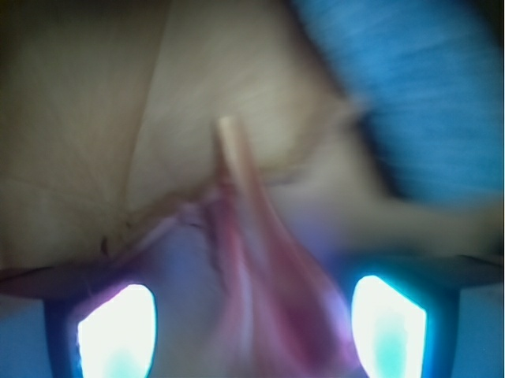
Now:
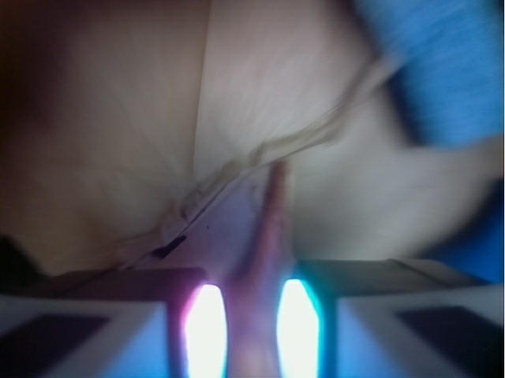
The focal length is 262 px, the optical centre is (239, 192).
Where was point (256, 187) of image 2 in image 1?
[197, 226]
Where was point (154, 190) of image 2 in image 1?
[77, 215]
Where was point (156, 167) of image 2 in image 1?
[84, 188]
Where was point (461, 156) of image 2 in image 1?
[450, 217]
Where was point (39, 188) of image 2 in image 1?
out of view
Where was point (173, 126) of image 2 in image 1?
[109, 144]
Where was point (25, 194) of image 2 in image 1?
out of view
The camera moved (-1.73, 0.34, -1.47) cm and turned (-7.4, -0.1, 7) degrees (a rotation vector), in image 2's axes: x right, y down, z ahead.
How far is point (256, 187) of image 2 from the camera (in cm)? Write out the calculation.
Match in image 1: (197, 226)
Lens distortion: small
With the camera's turn undone = (197, 226) rotated by (7.4, 0.1, -7) degrees = (200, 197)
Disparity in x = 200 - 256 = -56 px
Pixels from centre = 200 - 239 = -39 px
Depth = (focal length · move right - pixels from centre · move ahead) / disparity = (262 · (-1.73) - (-39) · (-1.47)) / (-56) = (-453.26 - 57.33) / (-56) = -510.59 / (-56) = 9.1 cm
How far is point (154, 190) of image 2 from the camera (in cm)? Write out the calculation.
Match in image 1: (77, 215)
Lens distortion: too large to triangulate
Depth ≈ 9.0 cm
